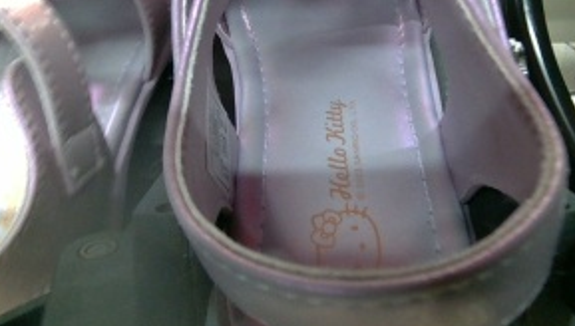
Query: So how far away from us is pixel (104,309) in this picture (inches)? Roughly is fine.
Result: ~2 in
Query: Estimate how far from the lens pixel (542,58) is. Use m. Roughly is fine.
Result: ~0.14 m
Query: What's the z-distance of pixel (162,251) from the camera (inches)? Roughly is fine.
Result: ~3 in
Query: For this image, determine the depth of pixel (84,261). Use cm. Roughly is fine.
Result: ~6 cm
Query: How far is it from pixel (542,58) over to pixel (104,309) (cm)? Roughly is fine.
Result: ~15 cm
